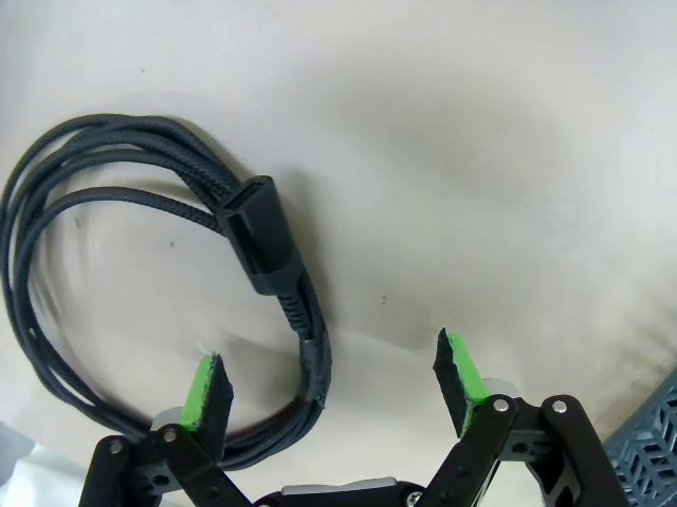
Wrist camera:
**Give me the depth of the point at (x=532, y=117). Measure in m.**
about 0.117 m

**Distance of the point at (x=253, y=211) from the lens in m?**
about 0.096 m

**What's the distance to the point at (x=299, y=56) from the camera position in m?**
about 0.107 m

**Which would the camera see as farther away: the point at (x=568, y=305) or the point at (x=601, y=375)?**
the point at (x=601, y=375)

